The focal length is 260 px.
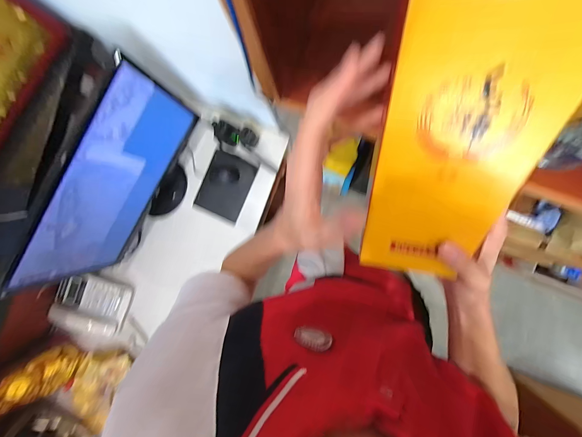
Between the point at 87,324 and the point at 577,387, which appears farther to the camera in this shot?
the point at 577,387

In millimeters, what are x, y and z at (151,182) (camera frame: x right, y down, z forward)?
(-374, -97, 703)

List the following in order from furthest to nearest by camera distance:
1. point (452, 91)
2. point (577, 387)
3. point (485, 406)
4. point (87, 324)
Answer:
1. point (577, 387)
2. point (87, 324)
3. point (485, 406)
4. point (452, 91)

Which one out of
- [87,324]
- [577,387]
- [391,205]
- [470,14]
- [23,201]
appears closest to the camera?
[470,14]

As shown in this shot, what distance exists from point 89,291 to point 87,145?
52.9 cm

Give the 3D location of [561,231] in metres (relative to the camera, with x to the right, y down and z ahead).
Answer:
(0.762, 0.036, 0.734)

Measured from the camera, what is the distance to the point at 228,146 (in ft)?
2.48

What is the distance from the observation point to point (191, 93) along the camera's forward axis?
728 millimetres

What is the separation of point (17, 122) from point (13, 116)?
0.01 metres

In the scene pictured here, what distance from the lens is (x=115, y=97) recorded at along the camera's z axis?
482mm

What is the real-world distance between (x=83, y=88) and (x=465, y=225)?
0.74m

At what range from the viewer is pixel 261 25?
13.34 inches

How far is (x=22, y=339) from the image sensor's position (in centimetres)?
80.5

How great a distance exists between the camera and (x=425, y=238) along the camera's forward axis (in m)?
0.24

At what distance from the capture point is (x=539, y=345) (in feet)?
4.89

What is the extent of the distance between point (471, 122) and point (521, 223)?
0.89m

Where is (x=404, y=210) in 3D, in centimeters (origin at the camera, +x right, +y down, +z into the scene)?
(9.9, -0.7, 22.7)

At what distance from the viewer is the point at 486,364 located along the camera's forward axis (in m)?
0.33

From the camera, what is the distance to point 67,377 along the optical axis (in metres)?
0.81

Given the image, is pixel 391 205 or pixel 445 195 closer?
pixel 445 195

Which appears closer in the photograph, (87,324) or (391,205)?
(391,205)

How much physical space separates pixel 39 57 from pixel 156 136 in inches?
9.50

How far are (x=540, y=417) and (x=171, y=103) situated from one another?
173.7cm
